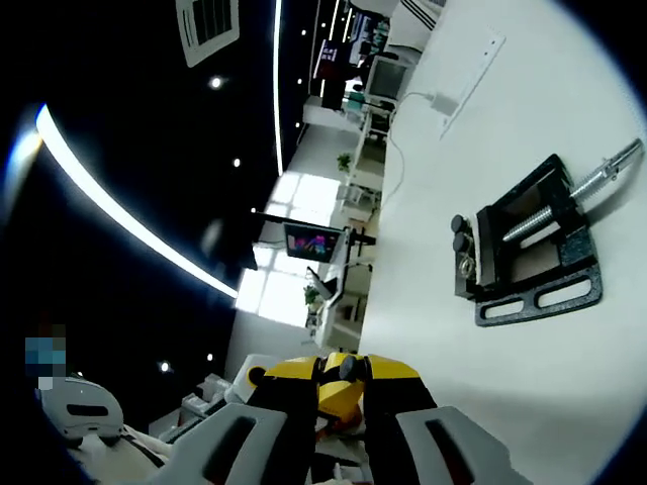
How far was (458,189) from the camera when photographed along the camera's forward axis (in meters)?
0.30

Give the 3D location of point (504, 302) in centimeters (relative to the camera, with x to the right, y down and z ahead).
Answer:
(17.0, 4.6, 16.0)

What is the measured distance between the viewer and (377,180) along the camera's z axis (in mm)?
3990

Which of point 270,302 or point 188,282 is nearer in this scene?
point 188,282

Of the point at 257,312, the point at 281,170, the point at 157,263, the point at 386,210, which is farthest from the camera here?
the point at 281,170

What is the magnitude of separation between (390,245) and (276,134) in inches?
168.50

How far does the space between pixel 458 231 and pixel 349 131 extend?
6.23 metres

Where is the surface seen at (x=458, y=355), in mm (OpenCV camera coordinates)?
(151, 119, 208)

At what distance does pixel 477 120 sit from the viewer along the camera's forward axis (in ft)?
0.79

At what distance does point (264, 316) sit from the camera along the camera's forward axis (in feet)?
14.33

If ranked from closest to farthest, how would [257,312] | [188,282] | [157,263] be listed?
[157,263] < [188,282] < [257,312]

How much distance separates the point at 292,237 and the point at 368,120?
343.9 centimetres

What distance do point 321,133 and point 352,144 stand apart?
0.92m

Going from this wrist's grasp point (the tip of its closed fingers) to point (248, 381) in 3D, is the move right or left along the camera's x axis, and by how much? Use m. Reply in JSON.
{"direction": "left", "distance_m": 0.097}

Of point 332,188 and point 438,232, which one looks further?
point 332,188

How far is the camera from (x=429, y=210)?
1.316 ft

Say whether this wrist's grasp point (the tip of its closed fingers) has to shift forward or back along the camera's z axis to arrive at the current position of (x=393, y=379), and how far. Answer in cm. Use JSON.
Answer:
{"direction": "back", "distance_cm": 4.6}

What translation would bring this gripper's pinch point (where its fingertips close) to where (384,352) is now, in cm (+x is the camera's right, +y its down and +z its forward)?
(10.9, 15.1, 30.9)

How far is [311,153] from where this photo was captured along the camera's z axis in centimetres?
519.0

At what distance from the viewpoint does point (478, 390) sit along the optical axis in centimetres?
15.1

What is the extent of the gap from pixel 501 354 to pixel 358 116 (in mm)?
4767

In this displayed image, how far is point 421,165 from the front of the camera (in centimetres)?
48.6

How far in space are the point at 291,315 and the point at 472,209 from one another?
14.907ft

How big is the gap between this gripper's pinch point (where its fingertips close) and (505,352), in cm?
16.2

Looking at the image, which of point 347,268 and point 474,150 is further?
point 347,268

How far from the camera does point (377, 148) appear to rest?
3992 millimetres

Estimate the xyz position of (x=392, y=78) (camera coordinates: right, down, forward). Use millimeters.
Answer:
(534, -1619, 1391)
